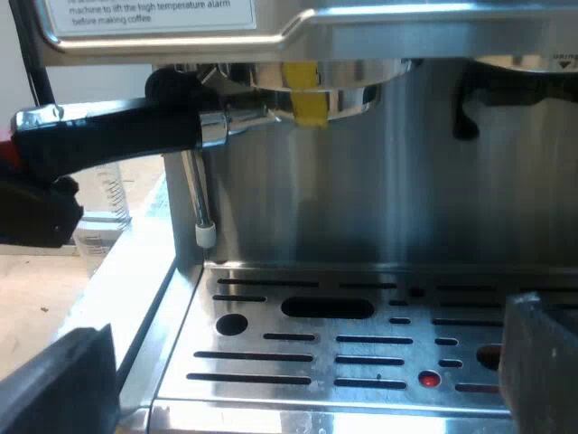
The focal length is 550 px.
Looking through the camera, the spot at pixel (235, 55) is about 189 mm away.
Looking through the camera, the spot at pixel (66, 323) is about 346 mm away.
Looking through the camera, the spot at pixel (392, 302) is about 339 mm away.
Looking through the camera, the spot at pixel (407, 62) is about 217 mm away.
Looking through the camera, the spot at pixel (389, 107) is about 316 mm away.
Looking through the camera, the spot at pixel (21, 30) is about 193 mm away.
